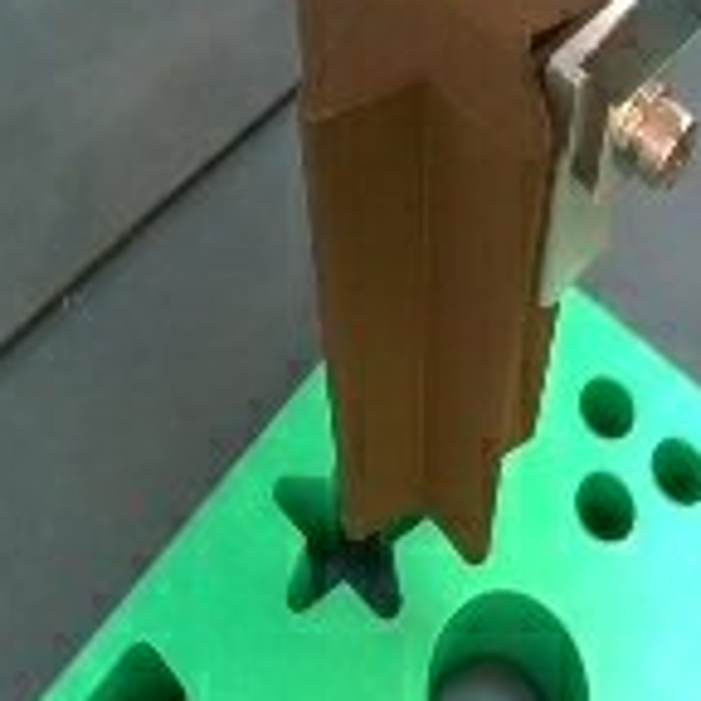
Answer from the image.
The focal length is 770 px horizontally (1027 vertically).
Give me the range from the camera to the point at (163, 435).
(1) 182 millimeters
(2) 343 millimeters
(2)
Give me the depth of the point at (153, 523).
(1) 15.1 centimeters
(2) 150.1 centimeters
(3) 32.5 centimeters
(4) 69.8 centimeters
(3)
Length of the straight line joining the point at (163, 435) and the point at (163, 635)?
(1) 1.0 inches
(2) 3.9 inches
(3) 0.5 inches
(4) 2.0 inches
(2)
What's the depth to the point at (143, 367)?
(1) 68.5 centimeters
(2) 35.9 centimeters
(2)
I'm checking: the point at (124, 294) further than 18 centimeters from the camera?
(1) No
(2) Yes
(2)
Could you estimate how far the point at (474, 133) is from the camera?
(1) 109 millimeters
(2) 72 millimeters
(1)
